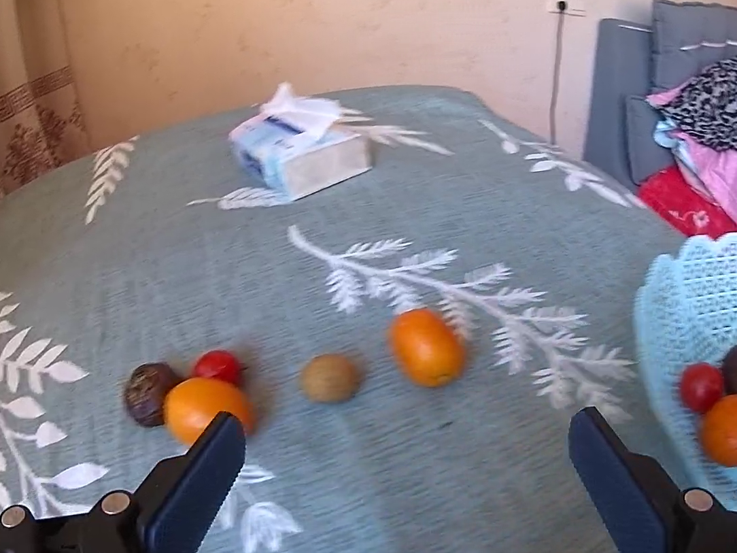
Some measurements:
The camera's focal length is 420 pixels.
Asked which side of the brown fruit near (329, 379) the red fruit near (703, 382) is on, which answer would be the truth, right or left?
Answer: Right
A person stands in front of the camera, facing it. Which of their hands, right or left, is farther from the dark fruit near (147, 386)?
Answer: Left
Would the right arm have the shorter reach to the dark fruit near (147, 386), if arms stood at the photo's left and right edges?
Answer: No
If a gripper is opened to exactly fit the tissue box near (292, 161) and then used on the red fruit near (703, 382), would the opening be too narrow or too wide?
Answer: Too wide
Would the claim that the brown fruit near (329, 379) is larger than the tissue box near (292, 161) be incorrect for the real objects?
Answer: Yes
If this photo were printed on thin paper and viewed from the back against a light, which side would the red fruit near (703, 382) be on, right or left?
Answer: Left
